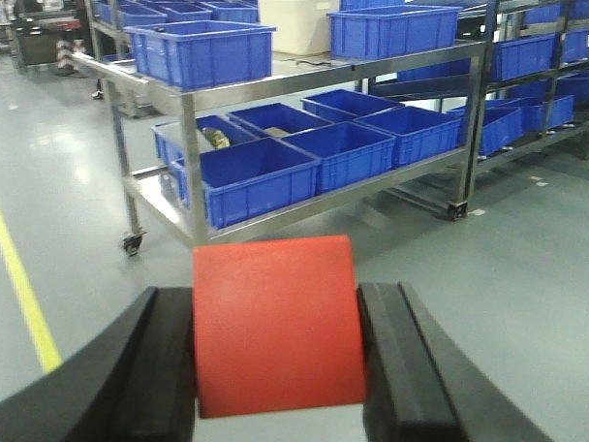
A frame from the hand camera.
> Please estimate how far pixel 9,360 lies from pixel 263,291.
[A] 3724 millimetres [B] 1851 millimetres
[B]
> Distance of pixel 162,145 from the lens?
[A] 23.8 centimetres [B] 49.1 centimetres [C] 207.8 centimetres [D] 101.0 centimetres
[C]
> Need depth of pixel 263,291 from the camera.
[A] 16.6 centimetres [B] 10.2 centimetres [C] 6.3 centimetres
[B]
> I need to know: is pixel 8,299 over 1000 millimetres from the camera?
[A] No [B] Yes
[B]
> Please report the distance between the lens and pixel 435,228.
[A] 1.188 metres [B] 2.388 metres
[B]
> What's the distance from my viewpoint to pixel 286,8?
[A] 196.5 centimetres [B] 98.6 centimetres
[A]
